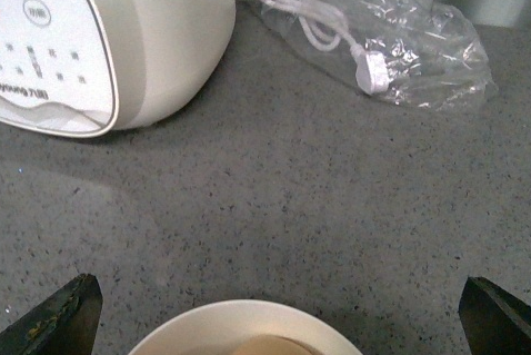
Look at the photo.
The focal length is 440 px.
Operator: Are the fingertips left or right of the white bowl at (200, 338) from this viewpoint?
Robot: right
Operator: Suppose the gripper extends 10 centimetres forward. Do the fingertips end up short of the point level with the white bowl at (200, 338)?
Robot: no
